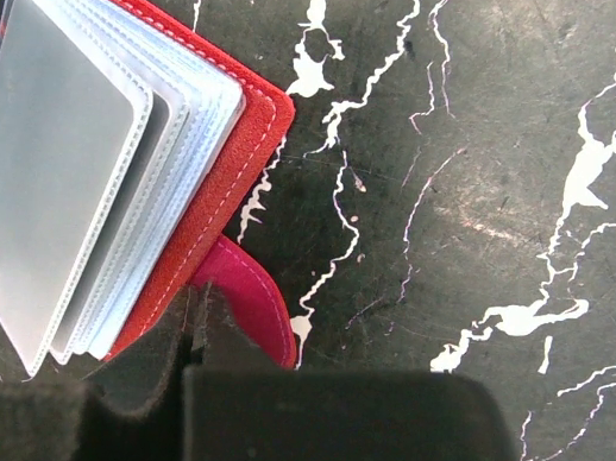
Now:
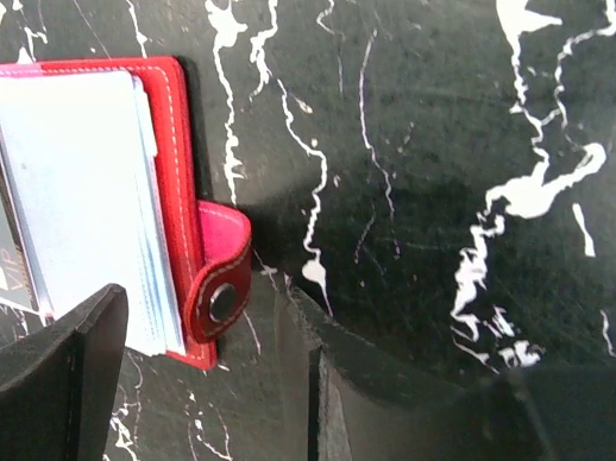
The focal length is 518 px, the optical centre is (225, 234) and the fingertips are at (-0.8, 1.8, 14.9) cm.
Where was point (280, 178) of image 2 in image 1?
[301, 237]
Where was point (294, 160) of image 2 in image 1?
[325, 227]
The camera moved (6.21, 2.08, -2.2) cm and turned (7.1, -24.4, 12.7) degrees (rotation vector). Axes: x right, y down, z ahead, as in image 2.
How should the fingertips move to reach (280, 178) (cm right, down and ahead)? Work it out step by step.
Same point in image 1: (301, 237)
Lens distortion: small
With the camera's turn undone = (301, 237) rotated by (-7.1, 24.4, -12.7) degrees = (564, 261)
Shift in x = 564 - 280 = 284 px
Pixels from centre = 564 - 225 = 339 px
Depth = (focal length * move right - pixels from centre * move ahead) / shift = (518 * 6.21 - 339 * (-2.2)) / 284 = (3216.78 - (-745.8)) / 284 = 3962.58 / 284 = 14.0 cm
Right of the camera = (x - centre x) * depth / focal length = (280 - 225) * 14.0 / 518 = 1.5 cm
Down from the camera = (y - centre y) * depth / focal length = (178 - 234) * 14.0 / 518 = -1.5 cm
Offset = (right, down, depth) - fingertips = (1.5, -1.5, 14.0) - (-0.8, 1.8, 14.9) = (2.3, -3.3, -0.9) cm
If I closed now, would that point be between the fingertips? no
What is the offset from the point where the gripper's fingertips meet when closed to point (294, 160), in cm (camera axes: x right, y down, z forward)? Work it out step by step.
Same point in image 1: (325, 227)
Lens distortion: small
With the camera's turn undone = (325, 227) rotated by (-7.1, 24.4, -12.7) degrees = (594, 242)
Shift in x = 594 - 294 = 300 px
Pixels from centre = 594 - 225 = 369 px
Depth = (focal length * move right - pixels from centre * move ahead) / shift = (518 * 6.21 - 369 * (-2.2)) / 300 = (3216.78 - (-811.8)) / 300 = 4028.58 / 300 = 13.4 cm
Right of the camera = (x - centre x) * depth / focal length = (294 - 225) * 13.4 / 518 = 1.8 cm
Down from the camera = (y - centre y) * depth / focal length = (160 - 234) * 13.4 / 518 = -1.9 cm
Offset = (right, down, depth) - fingertips = (1.8, -1.9, 13.4) - (-0.8, 1.8, 14.9) = (2.6, -3.7, -1.5) cm
If I closed now, would that point be between the fingertips? no
